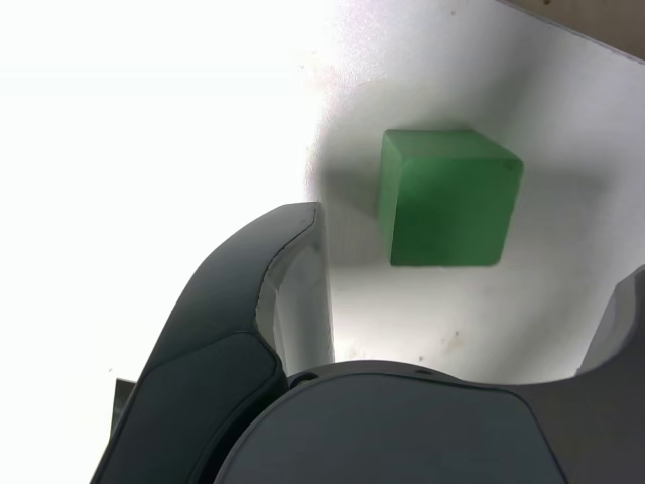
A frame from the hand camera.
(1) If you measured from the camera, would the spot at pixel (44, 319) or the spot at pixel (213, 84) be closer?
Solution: the spot at pixel (213, 84)
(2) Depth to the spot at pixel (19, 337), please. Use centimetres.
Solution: approximately 20.8 cm
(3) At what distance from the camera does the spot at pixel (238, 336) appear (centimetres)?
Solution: approximately 7.4 cm
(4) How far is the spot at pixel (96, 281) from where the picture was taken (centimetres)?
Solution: approximately 19.1 cm
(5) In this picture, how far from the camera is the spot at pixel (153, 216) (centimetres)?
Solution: approximately 17.5 cm
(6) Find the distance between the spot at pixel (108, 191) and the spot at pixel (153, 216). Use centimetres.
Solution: approximately 2.1 cm
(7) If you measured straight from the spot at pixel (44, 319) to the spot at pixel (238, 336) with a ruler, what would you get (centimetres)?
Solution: approximately 18.2 cm
